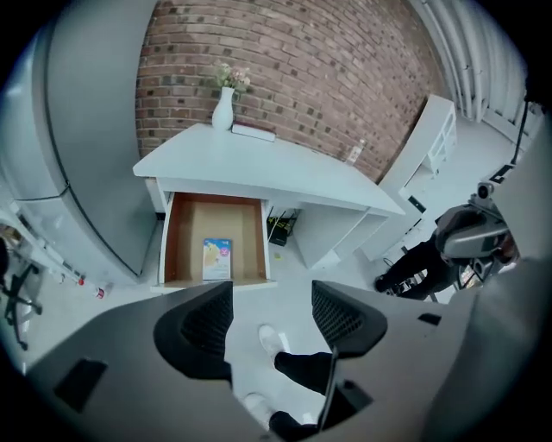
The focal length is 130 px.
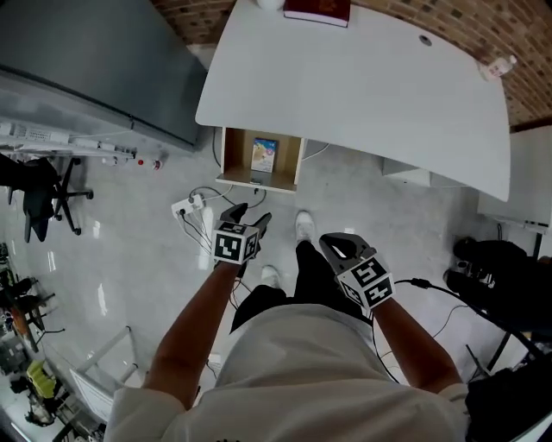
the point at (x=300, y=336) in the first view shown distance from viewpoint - 0.72 m
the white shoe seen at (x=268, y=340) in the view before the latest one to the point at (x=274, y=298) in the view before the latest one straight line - 0.28 m
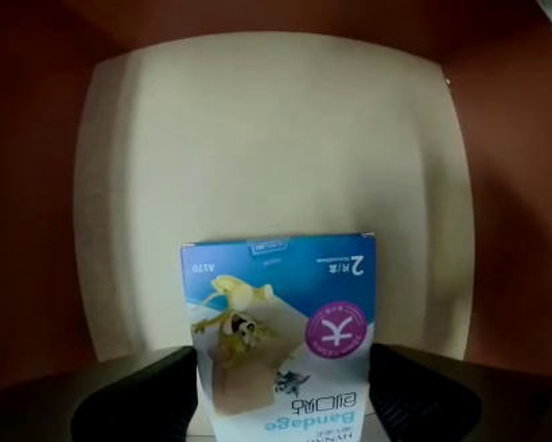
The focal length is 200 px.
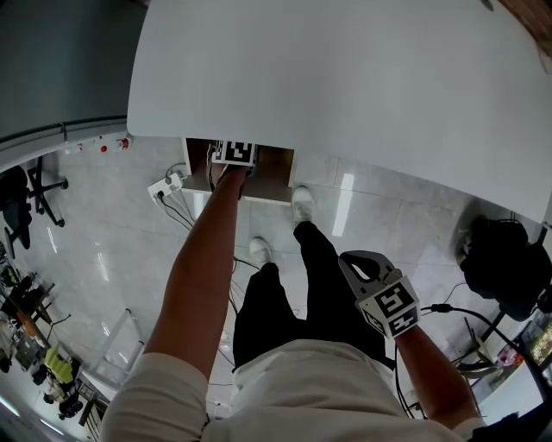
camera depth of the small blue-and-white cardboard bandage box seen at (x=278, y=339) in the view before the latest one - 0.08 m
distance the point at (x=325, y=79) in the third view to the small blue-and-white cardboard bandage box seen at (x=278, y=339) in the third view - 0.16 m
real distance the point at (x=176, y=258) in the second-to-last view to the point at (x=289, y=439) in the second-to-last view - 0.12 m
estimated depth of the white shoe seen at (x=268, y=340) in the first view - 0.66 m
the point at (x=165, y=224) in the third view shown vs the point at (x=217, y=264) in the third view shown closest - The point at (x=217, y=264) in the third view shown
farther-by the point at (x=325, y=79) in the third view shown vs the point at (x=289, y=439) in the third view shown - 0.06 m
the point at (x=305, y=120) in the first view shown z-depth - 0.76 m
